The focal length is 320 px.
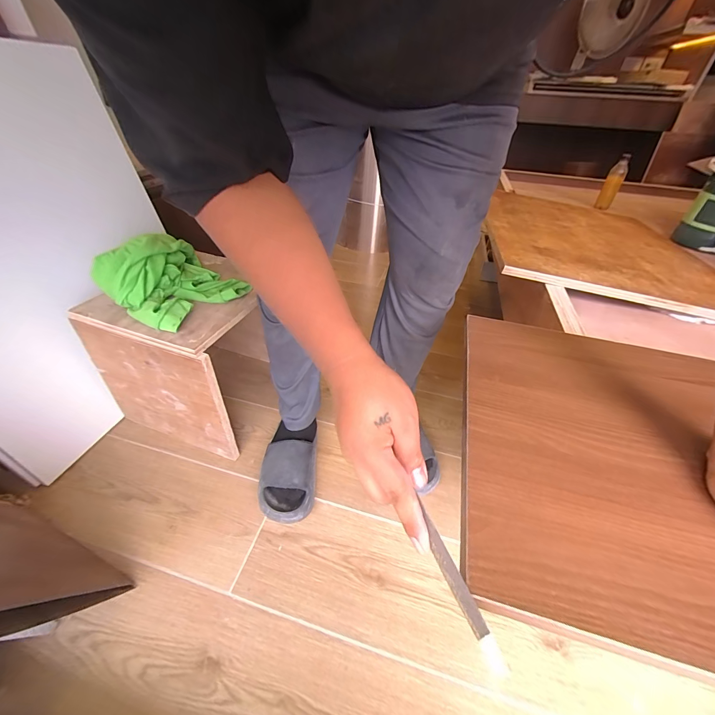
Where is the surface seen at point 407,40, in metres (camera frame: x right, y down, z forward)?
(0.033, -0.212, 0.215)

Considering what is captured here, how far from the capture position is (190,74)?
0.197 metres

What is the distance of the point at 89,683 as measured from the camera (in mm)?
464

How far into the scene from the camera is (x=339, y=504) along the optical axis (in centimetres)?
67.7

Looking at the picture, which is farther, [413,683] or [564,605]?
[413,683]

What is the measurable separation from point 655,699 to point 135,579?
83.5cm

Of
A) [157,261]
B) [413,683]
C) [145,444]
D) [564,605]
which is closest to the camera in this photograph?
[564,605]

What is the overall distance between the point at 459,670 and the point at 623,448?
440 millimetres

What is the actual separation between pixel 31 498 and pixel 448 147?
96.8 centimetres

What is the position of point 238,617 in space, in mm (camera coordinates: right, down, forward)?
(-196, 428, 530)

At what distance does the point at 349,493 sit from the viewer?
69.6 centimetres

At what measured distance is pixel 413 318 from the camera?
0.577 m

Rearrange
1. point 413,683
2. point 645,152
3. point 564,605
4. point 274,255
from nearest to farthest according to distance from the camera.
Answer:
point 564,605 < point 274,255 < point 413,683 < point 645,152

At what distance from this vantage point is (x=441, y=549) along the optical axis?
0.245 m

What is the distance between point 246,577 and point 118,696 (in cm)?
20.4

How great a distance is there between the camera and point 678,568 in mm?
247

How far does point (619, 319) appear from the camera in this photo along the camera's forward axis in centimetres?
61.8

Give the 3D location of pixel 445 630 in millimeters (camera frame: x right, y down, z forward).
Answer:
(144, 451, 537)

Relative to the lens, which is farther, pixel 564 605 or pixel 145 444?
pixel 145 444

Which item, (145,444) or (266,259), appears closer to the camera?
(266,259)

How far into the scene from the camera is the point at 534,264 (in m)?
0.665

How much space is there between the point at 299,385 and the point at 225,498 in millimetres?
283

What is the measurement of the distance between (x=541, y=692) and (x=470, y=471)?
470 mm
